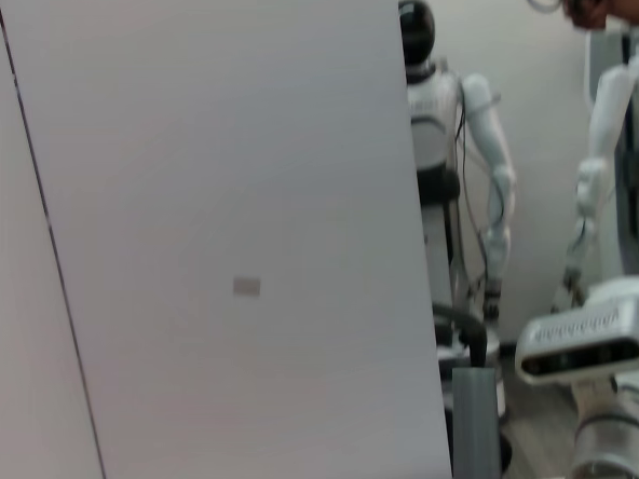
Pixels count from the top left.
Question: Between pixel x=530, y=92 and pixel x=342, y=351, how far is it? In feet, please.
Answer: 6.9 feet.

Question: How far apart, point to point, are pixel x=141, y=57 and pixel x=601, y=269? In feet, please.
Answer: 7.9 feet.

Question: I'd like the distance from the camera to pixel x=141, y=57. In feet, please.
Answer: 2.2 feet.

